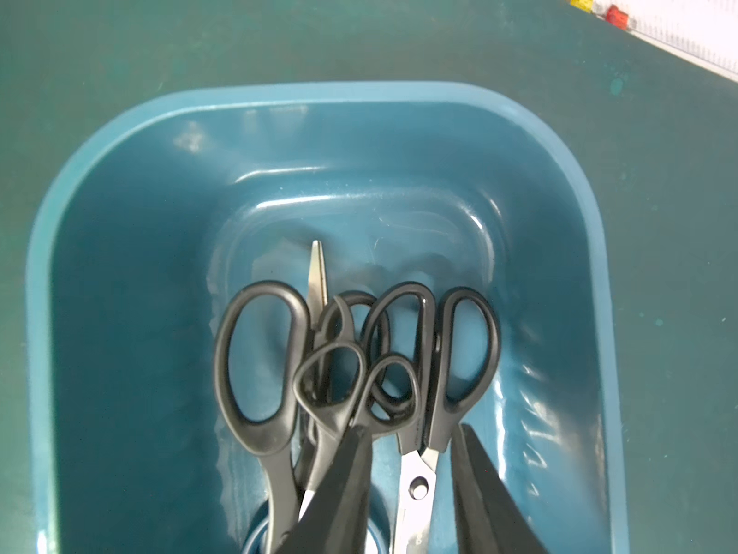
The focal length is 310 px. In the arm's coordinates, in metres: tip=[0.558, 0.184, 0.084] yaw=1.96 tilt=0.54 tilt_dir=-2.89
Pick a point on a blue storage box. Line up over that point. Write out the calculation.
Blue storage box: pixel (438, 189)
Where the gripper would land: (398, 405)
Gap right in the image: about 0.020 m
Gap up in the image: about 0.094 m
Image right, in the arm's axes = (cos(yaw), sin(yaw)) = (cos(1.96), sin(1.96)) = (-0.379, 0.925)
Image up, in the arm's axes = (-sin(yaw), cos(yaw)) = (-0.925, -0.379)
Move = gap right * image right + gap up * image up = 0.020 * (-0.379, 0.925) + 0.094 * (-0.925, -0.379) = (-0.095, -0.017) m
Target = tip + move = (0.558, 0.184) + (-0.095, -0.017) = (0.463, 0.167) m
Length of the move = sqrt((-0.095)^2 + (-0.017)^2) = 0.097 m
Lined up to begin with (within 0.02 m)? 0.097 >= 0.02, so no
